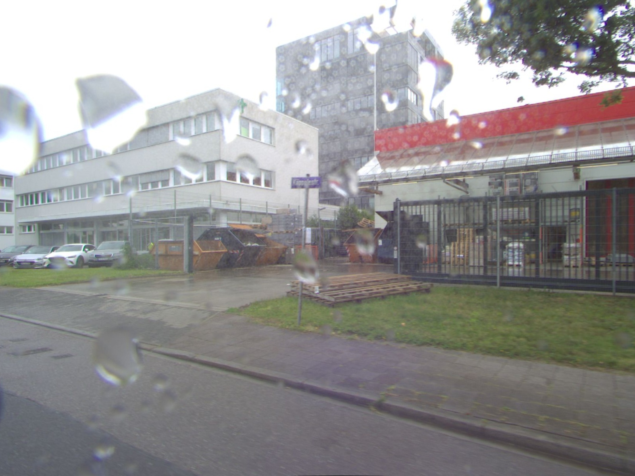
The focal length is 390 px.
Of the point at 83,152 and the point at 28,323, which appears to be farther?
the point at 83,152

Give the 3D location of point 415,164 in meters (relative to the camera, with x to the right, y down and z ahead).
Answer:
(6.67, -4.80, 26.24)

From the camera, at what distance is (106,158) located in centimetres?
3834

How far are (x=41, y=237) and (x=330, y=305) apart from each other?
4963 centimetres

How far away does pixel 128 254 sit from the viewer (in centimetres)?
2029

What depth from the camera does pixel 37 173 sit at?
46841 millimetres

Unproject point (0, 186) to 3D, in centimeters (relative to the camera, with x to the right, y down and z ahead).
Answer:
(-4631, -717, 5982)

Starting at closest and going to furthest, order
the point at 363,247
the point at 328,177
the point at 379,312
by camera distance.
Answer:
the point at 379,312, the point at 363,247, the point at 328,177

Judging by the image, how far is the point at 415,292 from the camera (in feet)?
31.9

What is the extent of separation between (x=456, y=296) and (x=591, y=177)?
1670 cm

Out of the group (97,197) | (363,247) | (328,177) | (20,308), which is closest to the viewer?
(20,308)

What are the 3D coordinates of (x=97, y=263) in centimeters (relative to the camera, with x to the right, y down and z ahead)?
(-1226, 142, 2253)

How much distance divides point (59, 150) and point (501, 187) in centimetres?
4460

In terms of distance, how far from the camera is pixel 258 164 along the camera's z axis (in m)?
32.5

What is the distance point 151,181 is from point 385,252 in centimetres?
2260

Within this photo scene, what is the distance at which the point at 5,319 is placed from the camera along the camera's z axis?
8851 millimetres

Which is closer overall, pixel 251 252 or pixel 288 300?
pixel 288 300

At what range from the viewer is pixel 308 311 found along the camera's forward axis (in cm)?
795

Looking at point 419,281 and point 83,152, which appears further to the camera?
point 83,152

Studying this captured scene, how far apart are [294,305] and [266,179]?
3229 cm

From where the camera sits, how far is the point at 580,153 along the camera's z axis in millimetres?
16781

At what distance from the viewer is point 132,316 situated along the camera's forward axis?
8.73m

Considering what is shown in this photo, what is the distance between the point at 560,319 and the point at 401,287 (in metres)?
4.35
